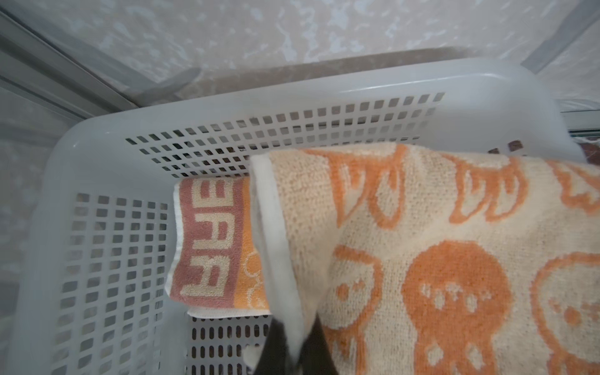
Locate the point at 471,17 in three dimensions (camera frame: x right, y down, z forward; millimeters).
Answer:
(118, -108, 144)

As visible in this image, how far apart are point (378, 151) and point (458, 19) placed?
140mm

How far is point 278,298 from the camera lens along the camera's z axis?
0.065m

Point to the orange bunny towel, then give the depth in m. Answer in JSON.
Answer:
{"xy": [455, 259], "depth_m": 0.090}

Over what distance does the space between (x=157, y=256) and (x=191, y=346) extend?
93 millimetres

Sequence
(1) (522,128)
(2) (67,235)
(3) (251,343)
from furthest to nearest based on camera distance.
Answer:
(3) (251,343) → (2) (67,235) → (1) (522,128)

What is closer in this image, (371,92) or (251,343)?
(371,92)

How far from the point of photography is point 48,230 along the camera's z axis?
0.150m

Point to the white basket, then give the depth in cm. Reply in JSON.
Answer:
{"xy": [107, 253], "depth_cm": 17.8}

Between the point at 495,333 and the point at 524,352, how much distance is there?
14mm

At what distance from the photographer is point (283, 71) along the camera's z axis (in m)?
0.185

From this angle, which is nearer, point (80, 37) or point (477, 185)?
point (477, 185)

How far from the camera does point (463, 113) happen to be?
0.159 m

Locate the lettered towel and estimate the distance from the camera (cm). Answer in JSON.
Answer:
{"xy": [208, 243], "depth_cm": 21.5}

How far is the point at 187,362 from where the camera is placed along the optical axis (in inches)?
8.47

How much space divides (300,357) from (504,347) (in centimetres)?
8.9

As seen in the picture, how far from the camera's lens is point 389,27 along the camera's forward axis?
14.9 cm

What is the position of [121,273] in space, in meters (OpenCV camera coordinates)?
(-0.156, 0.072, 0.186)

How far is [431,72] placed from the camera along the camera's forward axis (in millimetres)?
142

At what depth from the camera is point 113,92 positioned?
0.194 m
